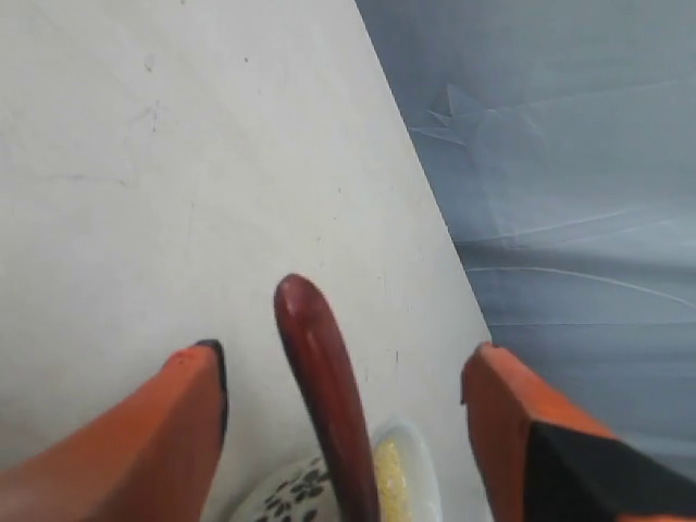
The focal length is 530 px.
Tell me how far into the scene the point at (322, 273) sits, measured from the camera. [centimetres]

25.2 cm

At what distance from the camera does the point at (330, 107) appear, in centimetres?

27.4 cm

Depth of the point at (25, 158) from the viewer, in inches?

4.5 in

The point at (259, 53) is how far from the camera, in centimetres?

21.0 cm

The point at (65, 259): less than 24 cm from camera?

Yes

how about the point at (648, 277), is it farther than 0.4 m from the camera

Yes

